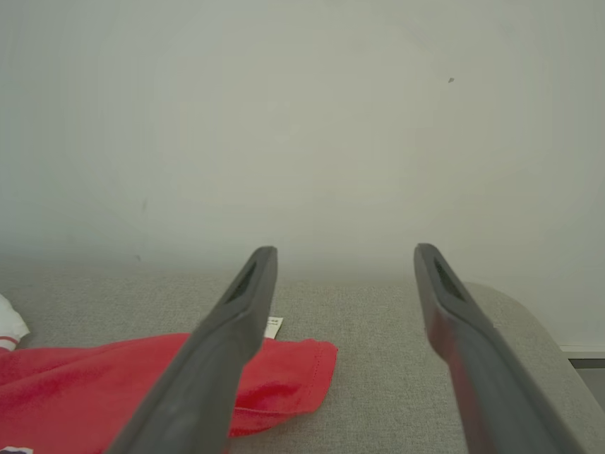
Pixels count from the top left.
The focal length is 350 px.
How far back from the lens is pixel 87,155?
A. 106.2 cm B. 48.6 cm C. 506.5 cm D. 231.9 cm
B
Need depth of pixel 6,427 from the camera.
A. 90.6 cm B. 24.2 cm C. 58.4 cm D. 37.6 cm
B
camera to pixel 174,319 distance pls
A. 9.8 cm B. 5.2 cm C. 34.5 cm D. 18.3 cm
C
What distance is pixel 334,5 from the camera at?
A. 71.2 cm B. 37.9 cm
B
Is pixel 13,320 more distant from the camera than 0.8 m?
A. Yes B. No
B
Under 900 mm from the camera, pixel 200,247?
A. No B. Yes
B
